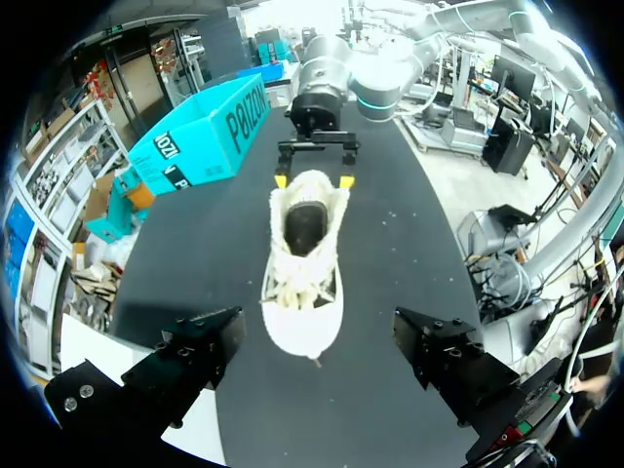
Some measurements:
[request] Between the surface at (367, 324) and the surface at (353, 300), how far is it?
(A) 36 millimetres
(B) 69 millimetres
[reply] A
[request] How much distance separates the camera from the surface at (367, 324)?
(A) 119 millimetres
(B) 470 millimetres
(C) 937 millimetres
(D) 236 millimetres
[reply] D
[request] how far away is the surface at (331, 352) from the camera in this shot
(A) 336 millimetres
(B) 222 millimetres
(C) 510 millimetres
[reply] B
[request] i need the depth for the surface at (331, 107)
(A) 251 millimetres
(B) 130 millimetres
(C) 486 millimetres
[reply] A
